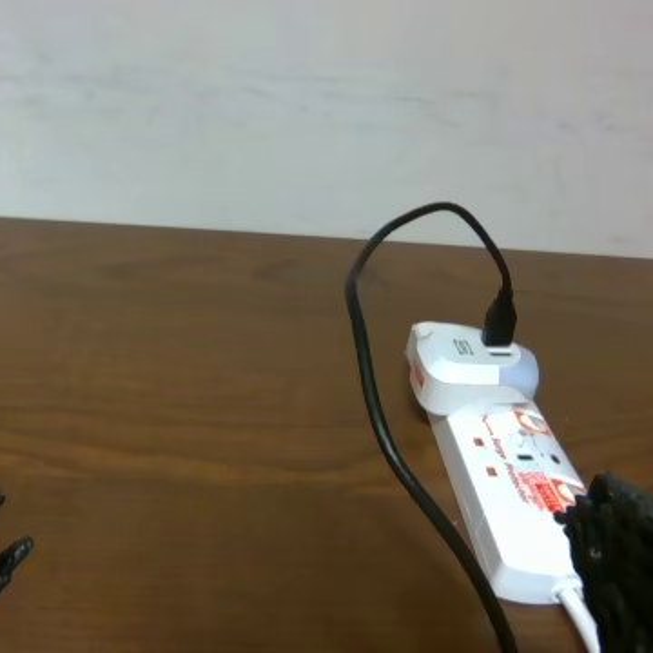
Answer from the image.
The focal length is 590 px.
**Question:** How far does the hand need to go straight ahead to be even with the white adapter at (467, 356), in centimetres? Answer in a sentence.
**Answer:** The approach-axis offset between the TCP and the white adapter at (467, 356) is 23.7 cm.

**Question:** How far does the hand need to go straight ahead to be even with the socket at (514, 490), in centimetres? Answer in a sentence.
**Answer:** The approach-axis offset between the TCP and the socket at (514, 490) is 16.9 cm.

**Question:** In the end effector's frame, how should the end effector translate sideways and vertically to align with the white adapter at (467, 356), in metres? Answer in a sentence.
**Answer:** It's 0.114 m right and 0.090 m down in the gripper's frame.

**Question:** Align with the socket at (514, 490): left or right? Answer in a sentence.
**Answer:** For alignment with the socket at (514, 490), the direction of travel is right.

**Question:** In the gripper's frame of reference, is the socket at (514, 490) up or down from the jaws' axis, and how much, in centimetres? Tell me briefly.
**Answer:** You'd move 13.3 cm down.

